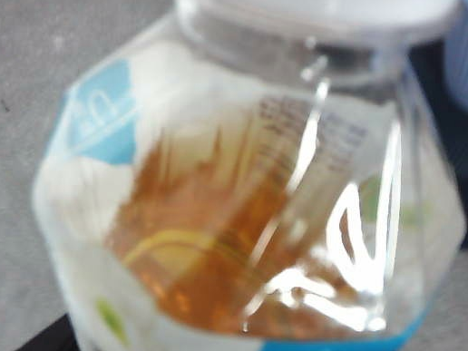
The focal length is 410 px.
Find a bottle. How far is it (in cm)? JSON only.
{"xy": [251, 219], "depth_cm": 20.4}
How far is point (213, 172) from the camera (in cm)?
21.7
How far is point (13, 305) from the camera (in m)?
0.35
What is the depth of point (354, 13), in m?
0.21
